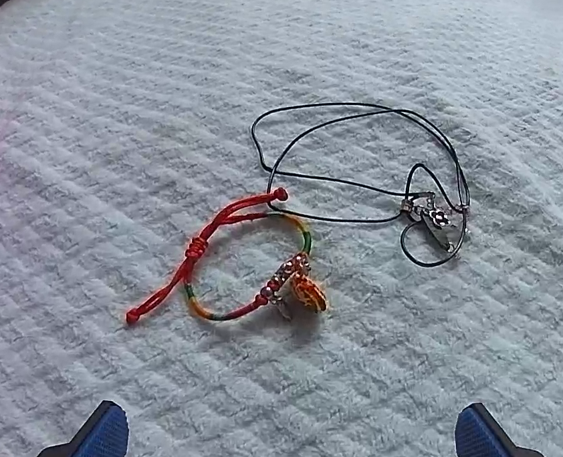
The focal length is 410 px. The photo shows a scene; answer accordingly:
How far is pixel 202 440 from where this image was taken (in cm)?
14.0

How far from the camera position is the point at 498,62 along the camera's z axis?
321 mm

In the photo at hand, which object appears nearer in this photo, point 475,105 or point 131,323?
point 131,323

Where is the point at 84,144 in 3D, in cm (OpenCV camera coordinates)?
(-12.6, -5.8, 24.1)

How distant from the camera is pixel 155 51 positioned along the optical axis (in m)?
0.313

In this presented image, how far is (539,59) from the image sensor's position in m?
0.337

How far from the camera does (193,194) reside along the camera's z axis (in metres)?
0.213

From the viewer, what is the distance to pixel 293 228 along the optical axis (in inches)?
7.87

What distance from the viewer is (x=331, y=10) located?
361mm

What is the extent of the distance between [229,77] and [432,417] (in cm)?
24.9

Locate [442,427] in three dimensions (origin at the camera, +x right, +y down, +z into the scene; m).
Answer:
(0.065, 0.078, 0.142)

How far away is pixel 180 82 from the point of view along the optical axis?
278 mm

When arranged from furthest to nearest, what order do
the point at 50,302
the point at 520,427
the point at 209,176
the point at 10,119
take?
the point at 10,119 → the point at 209,176 → the point at 50,302 → the point at 520,427

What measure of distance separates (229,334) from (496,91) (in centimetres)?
27.7

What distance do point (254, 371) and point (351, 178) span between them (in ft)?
0.381

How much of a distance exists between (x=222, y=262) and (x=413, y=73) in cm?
21.1

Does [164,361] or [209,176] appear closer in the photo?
[164,361]

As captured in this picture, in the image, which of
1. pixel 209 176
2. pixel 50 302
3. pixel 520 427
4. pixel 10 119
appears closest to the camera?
pixel 520 427

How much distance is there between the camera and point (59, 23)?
377mm

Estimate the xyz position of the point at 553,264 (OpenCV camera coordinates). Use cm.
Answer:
(14.8, 1.4, 18.8)

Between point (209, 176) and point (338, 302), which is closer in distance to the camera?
point (338, 302)

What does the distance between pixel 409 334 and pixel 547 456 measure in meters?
0.087

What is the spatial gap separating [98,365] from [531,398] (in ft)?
0.633
